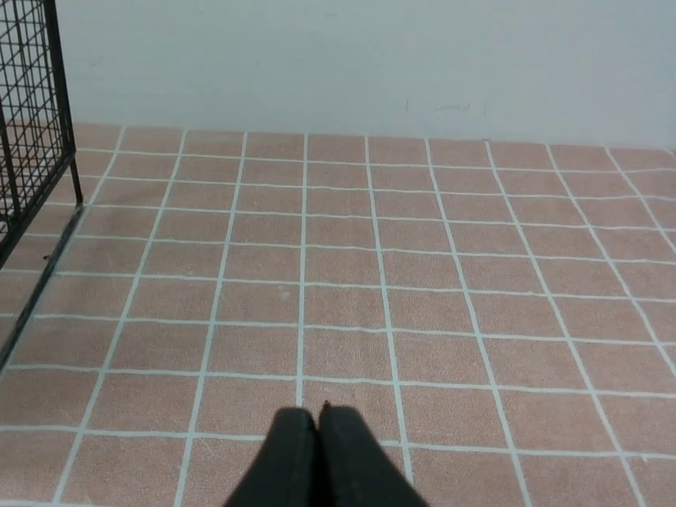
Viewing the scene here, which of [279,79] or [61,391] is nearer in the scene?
[61,391]

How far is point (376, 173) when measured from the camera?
56.8 centimetres

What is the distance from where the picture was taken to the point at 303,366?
37.6 centimetres

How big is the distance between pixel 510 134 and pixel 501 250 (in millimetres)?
183

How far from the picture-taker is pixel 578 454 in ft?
1.118

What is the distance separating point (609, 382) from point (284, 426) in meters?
0.321

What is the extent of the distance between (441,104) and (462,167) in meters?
0.063

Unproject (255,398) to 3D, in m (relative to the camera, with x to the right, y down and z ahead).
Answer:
(-0.042, 0.073, 0.354)

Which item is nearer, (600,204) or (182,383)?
(182,383)

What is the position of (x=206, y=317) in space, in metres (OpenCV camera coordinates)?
(-0.076, 0.037, 0.405)

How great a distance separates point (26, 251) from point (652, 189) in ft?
1.529

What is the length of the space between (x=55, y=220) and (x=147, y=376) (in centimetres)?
17.2

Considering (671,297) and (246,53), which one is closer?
(671,297)

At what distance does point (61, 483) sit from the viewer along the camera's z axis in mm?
302

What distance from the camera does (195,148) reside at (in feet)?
1.917

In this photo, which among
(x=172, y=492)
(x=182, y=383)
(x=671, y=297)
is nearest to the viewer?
(x=172, y=492)

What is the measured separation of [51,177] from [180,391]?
17.0 centimetres

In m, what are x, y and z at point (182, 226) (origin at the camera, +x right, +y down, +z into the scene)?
(-0.107, -0.019, 0.484)

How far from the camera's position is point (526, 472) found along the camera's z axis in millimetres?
330

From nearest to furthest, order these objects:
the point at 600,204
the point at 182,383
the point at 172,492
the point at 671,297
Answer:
the point at 172,492
the point at 182,383
the point at 671,297
the point at 600,204

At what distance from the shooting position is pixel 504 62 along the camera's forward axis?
59.5 centimetres

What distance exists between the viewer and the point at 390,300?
0.431 metres

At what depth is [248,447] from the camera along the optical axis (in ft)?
1.074
